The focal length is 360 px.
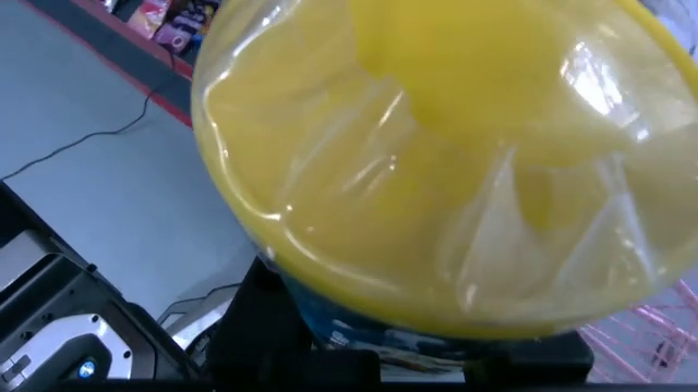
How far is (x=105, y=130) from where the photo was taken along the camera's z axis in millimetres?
1527

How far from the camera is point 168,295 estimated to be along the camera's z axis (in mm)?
1260

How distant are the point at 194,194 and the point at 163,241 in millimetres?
206

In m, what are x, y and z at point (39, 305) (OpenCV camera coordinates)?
(-0.383, 0.134, 0.446)

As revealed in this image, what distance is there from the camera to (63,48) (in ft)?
5.716

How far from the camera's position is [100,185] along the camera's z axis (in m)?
1.452

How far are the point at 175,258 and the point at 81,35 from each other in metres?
1.192

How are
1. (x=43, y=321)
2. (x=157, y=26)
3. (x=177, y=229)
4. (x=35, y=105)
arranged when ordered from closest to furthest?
(x=43, y=321), (x=157, y=26), (x=177, y=229), (x=35, y=105)

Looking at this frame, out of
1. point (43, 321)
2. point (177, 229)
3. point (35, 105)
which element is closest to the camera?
point (43, 321)

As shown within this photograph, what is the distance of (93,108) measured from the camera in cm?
157.3

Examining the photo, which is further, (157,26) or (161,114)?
(161,114)

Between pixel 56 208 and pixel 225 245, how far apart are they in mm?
774

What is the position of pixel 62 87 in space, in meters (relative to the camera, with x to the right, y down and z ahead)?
(-1.324, -0.515, 1.659)

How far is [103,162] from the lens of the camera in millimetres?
1485

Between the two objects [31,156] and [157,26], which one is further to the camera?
[31,156]

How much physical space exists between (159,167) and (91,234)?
365 mm

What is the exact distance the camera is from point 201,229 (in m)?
1.323

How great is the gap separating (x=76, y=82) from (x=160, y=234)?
3.024ft

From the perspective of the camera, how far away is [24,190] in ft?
4.903

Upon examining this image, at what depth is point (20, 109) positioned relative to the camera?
166.2 centimetres

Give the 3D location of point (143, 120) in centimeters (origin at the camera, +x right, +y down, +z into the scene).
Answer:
(-86.2, -32.9, 151.0)

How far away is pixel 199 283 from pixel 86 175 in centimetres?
71.7

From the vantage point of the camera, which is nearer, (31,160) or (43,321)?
(43,321)
